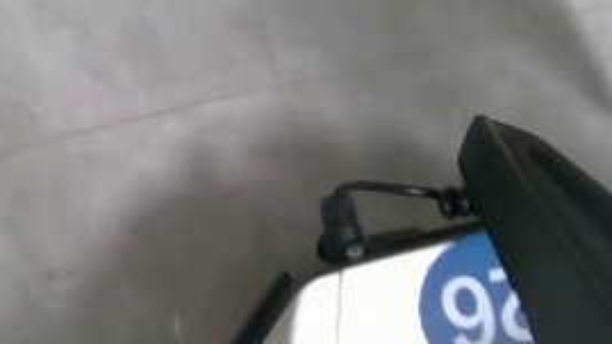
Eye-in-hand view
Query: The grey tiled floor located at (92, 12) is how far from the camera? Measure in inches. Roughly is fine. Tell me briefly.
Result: The camera is separated from the grey tiled floor located at (92, 12) by 29 inches.
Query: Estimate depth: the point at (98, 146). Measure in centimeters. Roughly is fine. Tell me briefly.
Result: The point at (98, 146) sits 73 centimeters from the camera.
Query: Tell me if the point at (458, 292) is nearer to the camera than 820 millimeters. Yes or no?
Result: Yes.
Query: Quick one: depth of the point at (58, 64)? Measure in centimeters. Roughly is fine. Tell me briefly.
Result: The point at (58, 64) lies at roughly 73 centimeters from the camera.
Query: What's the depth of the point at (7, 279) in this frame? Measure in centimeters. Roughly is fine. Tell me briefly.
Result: In camera coordinates, the point at (7, 279) has a depth of 70 centimeters.
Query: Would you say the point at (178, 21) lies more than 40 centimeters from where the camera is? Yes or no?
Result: Yes.
